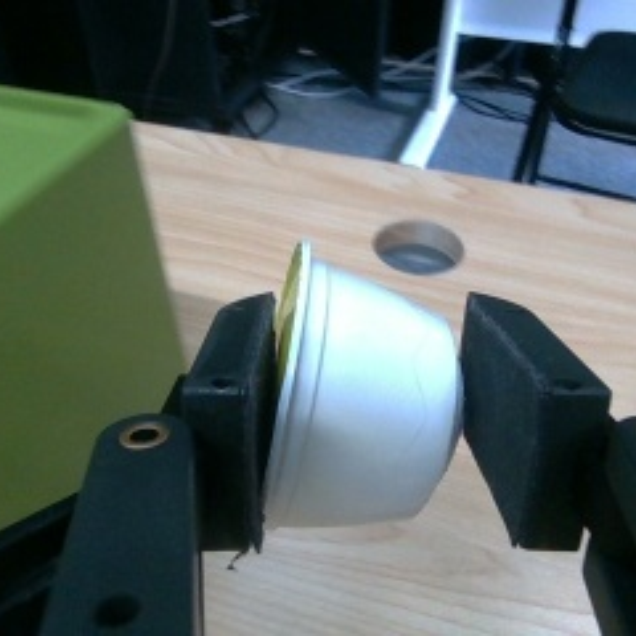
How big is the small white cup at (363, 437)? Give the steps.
Actual size ≈ 3.9 cm
Edges: (357, 522), (376, 287)
Size in pixels = √((376 - 357)² + (522 - 287)²) = 236 px
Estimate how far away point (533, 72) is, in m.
1.854
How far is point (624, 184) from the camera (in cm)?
145.6
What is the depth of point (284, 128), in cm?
170.7
